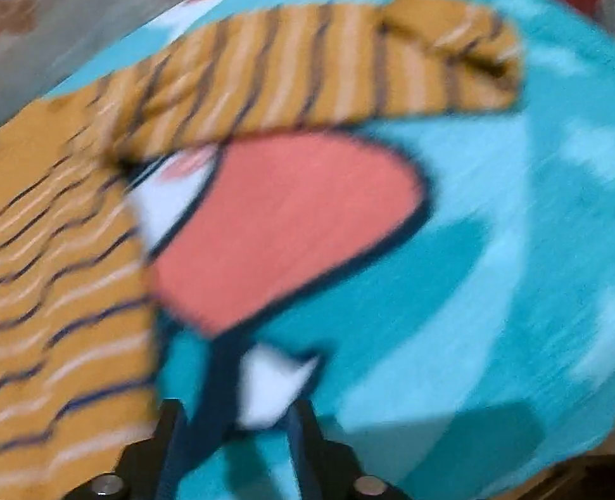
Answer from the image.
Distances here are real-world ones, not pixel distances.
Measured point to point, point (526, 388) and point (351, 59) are 0.207 m apart.
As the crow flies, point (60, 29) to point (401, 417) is 0.451 m.
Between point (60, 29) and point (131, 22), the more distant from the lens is point (131, 22).
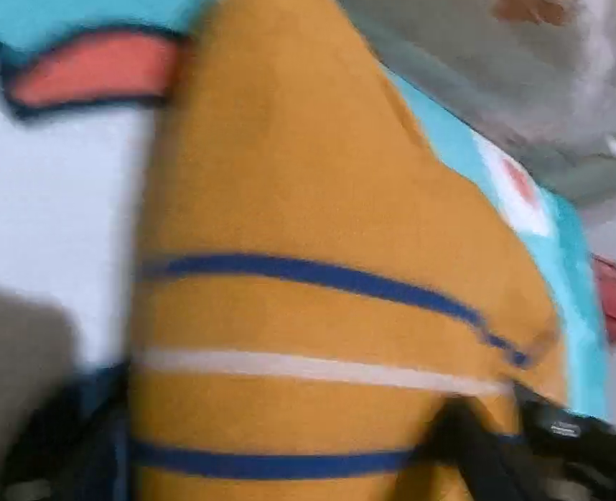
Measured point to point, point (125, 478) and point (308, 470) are 0.043 m apart.
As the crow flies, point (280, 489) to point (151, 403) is 0.034 m.
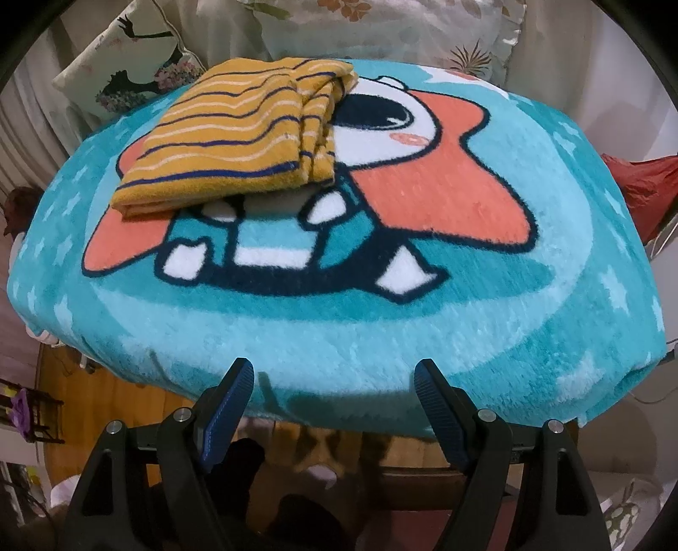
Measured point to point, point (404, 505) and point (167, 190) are 0.897 m apart.
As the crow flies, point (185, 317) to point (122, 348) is 0.071 m.
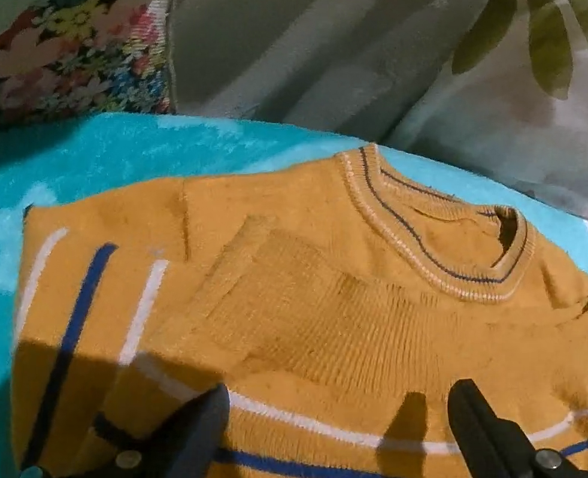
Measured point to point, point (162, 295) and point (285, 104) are 0.188 m apart.
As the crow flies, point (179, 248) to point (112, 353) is 0.049 m.
